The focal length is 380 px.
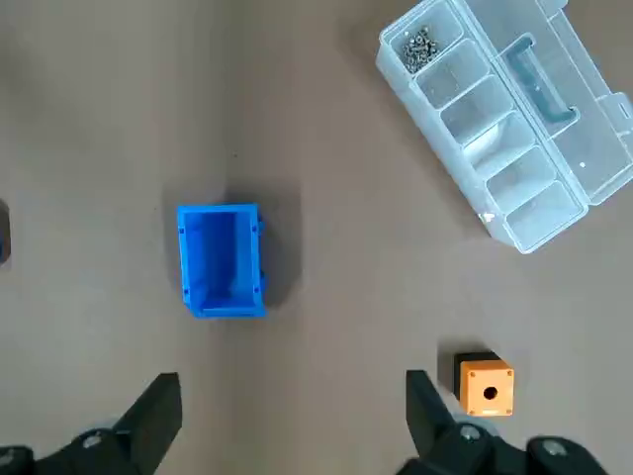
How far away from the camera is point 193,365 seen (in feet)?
2.13

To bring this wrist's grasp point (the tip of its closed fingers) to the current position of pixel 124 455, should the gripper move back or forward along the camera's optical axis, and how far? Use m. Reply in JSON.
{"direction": "back", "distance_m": 0.063}

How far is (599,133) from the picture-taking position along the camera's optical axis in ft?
1.79

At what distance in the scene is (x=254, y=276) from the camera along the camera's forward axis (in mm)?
551

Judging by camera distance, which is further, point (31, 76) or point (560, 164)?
point (31, 76)

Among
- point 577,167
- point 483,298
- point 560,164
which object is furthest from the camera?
point 483,298

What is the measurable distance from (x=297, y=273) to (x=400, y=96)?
31.8 cm

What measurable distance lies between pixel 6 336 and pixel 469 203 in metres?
0.80

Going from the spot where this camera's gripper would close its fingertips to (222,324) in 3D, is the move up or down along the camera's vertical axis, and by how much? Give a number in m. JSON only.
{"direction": "down", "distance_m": 0.087}

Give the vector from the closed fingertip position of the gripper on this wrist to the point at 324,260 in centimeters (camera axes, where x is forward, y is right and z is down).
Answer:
(46.9, 2.0, -2.0)

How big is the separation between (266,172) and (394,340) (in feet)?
1.14

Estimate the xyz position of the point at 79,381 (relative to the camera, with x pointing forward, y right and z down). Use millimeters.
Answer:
(652, -409, 244)

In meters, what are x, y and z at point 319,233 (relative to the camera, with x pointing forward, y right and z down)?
(0.619, 0.003, -0.010)

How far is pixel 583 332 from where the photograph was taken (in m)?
0.64

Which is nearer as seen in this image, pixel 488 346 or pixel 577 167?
pixel 577 167

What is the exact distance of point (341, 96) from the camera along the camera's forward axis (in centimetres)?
59.0

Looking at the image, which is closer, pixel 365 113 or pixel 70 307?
pixel 365 113

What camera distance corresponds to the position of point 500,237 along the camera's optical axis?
1.880ft

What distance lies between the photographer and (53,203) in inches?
24.15

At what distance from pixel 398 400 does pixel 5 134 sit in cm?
77.2

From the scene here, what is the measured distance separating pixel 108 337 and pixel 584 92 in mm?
827

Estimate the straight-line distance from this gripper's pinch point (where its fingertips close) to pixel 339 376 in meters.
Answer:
0.53

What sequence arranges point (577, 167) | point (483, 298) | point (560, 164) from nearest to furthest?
1. point (560, 164)
2. point (577, 167)
3. point (483, 298)

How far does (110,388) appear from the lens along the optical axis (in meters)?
0.65

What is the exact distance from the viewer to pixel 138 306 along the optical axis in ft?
2.08

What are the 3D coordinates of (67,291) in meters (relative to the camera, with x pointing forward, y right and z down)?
(0.632, -0.416, 0.087)

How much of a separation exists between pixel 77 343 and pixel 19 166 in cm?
30.3
